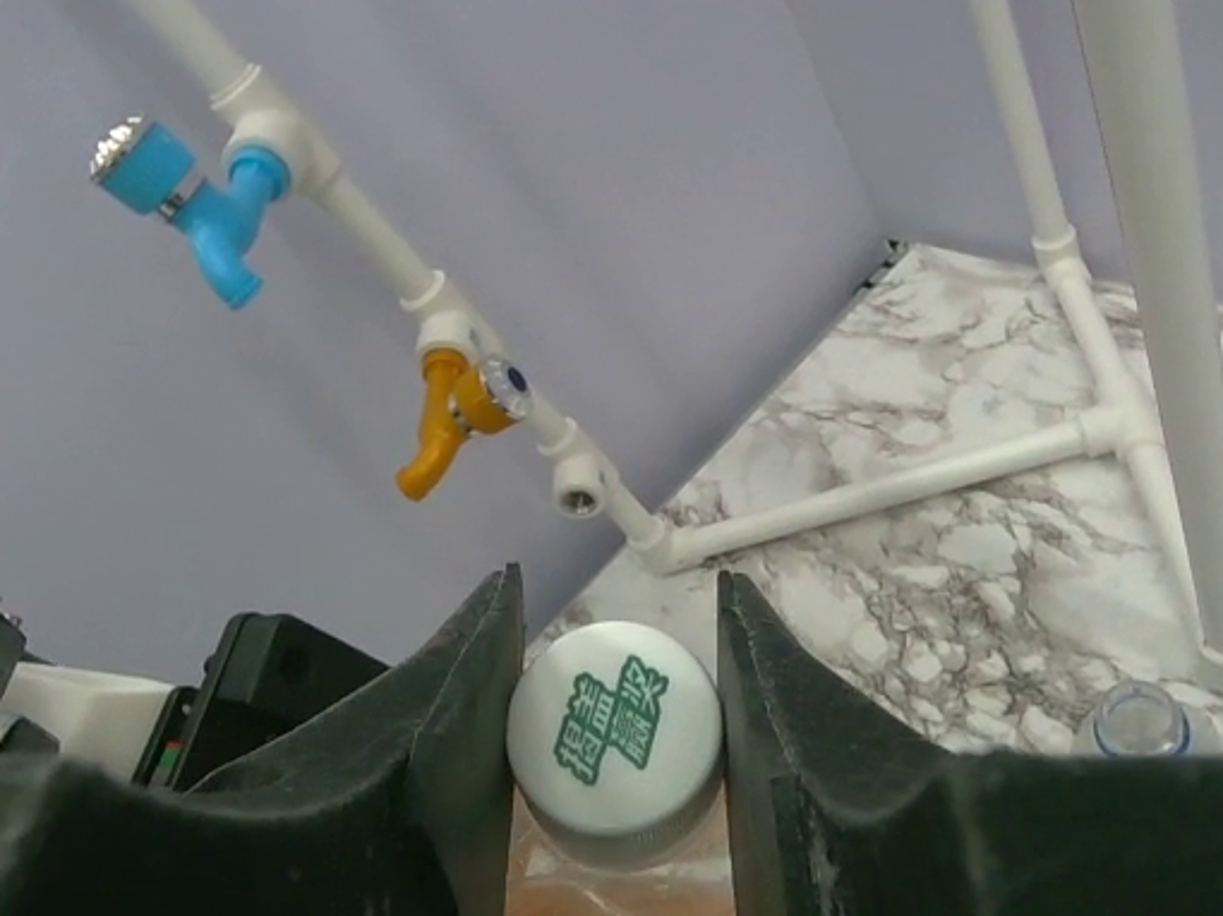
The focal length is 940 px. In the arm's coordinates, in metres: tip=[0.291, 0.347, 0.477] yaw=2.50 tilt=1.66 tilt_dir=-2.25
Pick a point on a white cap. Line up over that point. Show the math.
White cap: at (615, 739)
Where the gripper would land: below the image
Gap right in the image ≈ 0.003 m
Gap up in the image ≈ -0.030 m (measured parallel to the ground, though from here the point appears above the landing spot)
Image right, in the arm's axes = (cos(yaw), sin(yaw)) = (cos(2.50), sin(2.50)) = (-0.801, 0.598)
Image up, in the arm's axes = (-sin(yaw), cos(yaw)) = (-0.598, -0.801)
Move = gap right * image right + gap up * image up = 0.003 * (-0.801, 0.598) + (-0.030) * (-0.598, -0.801) = (0.016, 0.026) m
Target = tip + move = (0.291, 0.347) + (0.016, 0.026) = (0.307, 0.373) m
Length of the move = sqrt(0.016^2 + 0.026^2) = 0.031 m
Lined up to begin with (within 0.02 m)? 0.031 >= 0.02, so no
